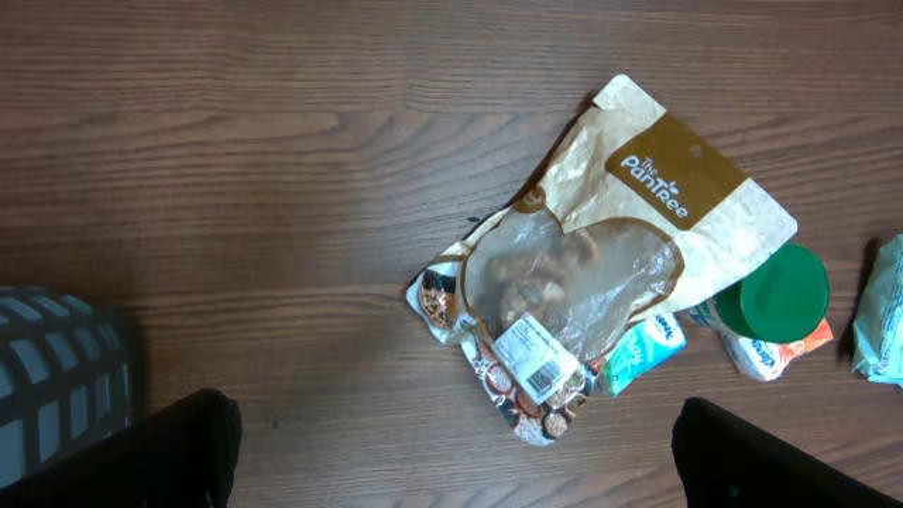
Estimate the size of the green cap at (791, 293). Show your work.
Real span ≈ 6.8 cm
Endpoints: (738, 333), (824, 269)
Span in the image = √((824 - 738)² + (333 - 269)²) = 107 px
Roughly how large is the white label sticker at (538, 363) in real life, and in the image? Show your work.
Real span ≈ 4.8 cm
Endpoints: (506, 331), (561, 386)
Span in the image = √((561 - 506)² + (386 - 331)²) = 78 px
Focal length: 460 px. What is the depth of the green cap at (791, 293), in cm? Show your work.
Distance from the camera = focal length × real span / span in the image = 460 × 6.8 / 107 = 29.2 cm
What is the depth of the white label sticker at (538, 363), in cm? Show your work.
Distance from the camera = focal length × real span / span in the image = 460 × 4.8 / 78 = 28.3 cm
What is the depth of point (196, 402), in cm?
8.6
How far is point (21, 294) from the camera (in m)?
0.237
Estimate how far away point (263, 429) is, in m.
0.322
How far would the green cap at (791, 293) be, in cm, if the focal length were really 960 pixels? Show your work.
Distance from the camera = focal length × real span / span in the image = 960 × 6.8 / 107 = 61.0 cm
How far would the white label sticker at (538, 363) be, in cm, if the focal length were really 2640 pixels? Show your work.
Distance from the camera = focal length × real span / span in the image = 2640 × 4.8 / 78 = 162.5 cm
